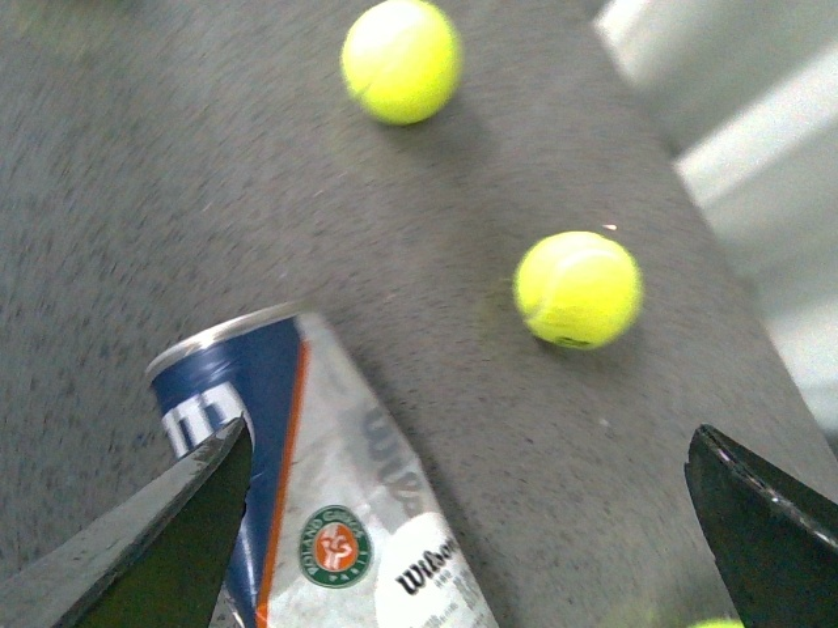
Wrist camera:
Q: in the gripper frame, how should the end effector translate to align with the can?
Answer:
34 mm left and 95 mm down, roughly.
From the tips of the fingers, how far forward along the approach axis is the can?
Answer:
Around 47 mm to go.
